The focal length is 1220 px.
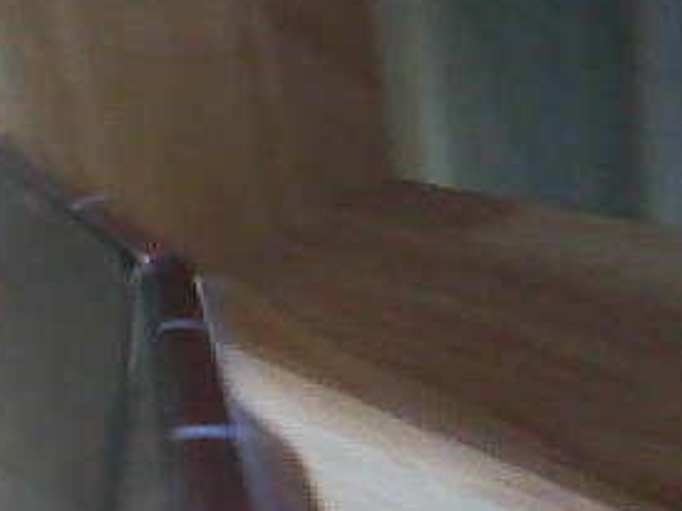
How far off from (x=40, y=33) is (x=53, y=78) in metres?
0.011

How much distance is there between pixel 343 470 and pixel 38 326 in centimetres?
8.8

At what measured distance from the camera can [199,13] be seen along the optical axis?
0.311m

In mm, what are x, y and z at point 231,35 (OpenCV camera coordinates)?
(-28, -57, 320)

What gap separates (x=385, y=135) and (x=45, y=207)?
0.215 meters

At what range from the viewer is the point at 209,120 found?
319 millimetres

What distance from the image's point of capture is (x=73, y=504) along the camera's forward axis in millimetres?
161

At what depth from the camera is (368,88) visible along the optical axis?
356 mm

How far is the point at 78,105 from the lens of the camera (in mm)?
291

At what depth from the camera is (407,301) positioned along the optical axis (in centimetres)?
29.1

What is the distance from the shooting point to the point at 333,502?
0.224 metres

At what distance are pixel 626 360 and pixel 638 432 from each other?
0.026 meters

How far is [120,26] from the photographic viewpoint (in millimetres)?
296

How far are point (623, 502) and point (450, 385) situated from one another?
5.1 centimetres

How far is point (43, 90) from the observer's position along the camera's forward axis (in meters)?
0.283

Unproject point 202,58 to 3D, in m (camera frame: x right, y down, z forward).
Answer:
(-0.035, -0.050, 0.314)

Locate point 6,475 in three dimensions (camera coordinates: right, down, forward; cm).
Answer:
(-5.3, 3.5, 18.7)

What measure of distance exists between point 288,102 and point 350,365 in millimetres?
96
